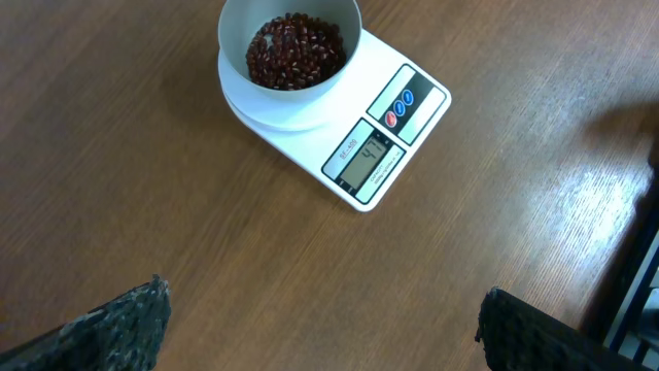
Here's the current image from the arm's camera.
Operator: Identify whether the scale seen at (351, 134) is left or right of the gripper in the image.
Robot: It's right for the scale seen at (351, 134).
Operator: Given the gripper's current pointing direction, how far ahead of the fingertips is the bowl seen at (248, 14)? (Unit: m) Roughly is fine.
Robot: Approx. 0.27 m.
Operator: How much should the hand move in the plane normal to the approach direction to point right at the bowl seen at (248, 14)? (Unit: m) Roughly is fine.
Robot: Go 0.08 m left and 0.08 m up.
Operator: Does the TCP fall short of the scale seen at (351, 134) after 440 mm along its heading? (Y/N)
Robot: N
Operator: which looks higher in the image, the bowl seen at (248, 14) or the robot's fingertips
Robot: In the image, the bowl seen at (248, 14) appears higher than the robot's fingertips.
